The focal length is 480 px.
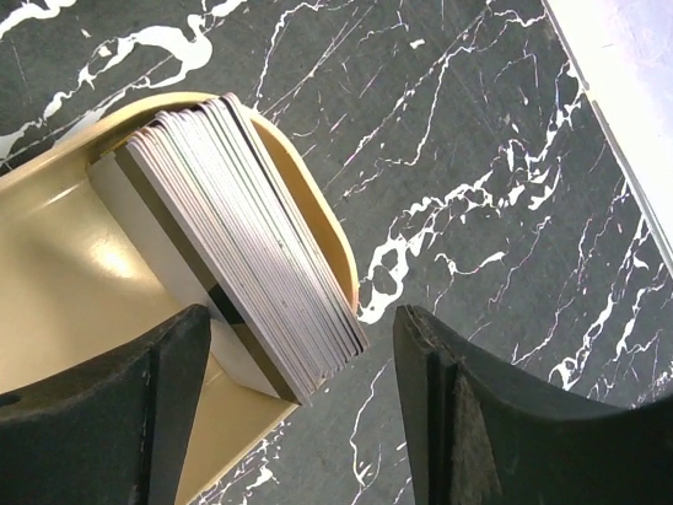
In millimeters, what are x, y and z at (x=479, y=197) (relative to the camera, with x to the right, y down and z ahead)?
(75, -29, 255)

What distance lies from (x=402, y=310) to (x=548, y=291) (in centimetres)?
18.8

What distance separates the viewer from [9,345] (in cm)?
14.4

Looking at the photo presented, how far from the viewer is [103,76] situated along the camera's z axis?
0.158 meters

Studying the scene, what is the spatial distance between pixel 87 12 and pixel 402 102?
13.1 cm

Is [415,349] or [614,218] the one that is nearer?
[415,349]

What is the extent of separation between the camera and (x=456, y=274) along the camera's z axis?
0.250 meters

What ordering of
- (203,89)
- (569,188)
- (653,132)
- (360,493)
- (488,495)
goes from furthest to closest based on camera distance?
(653,132)
(569,188)
(360,493)
(203,89)
(488,495)

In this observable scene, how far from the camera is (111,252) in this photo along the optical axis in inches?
6.16

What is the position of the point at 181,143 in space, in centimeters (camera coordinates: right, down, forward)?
(-3.9, -2.8, 12.2)

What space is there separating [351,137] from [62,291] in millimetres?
128

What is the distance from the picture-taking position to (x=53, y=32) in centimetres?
14.9

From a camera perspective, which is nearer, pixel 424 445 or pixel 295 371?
pixel 424 445

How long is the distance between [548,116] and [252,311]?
225 mm

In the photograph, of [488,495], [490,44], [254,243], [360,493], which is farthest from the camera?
[490,44]

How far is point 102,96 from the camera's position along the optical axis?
15.8cm

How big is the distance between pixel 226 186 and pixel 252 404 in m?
0.075

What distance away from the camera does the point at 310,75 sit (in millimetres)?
197

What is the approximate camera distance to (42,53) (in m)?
0.148

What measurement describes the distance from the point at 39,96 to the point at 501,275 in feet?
0.749

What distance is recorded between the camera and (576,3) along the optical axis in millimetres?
279

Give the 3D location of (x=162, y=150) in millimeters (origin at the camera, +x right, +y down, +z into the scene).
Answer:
(-43, -25, 120)

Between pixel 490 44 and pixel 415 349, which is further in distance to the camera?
pixel 490 44
